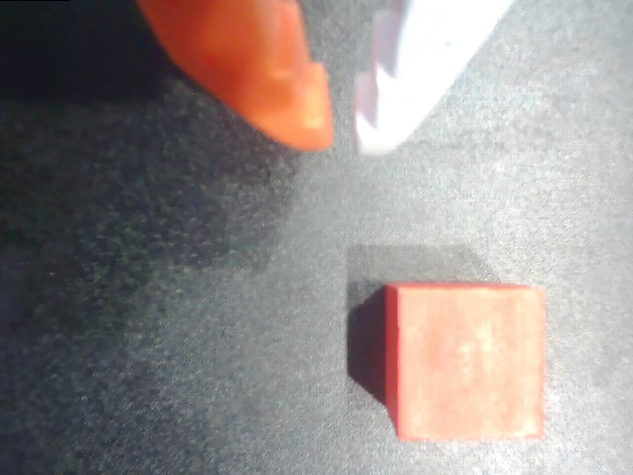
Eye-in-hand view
Q1. Distance from the red cube at x=465, y=362 to the spot at x=152, y=214?
A. 7.8 cm
B. 26.4 cm
C. 14.3 cm
D. 48.7 cm
A1. C

Q2. Less than 10 cm between the lens and the spot at x=410, y=236?
A. No
B. Yes
A2. A

Q3. From this vantage point, how far off is the spot at x=377, y=258?
A. 26.8 cm
B. 85.9 cm
C. 153.9 cm
D. 48.0 cm
A3. A

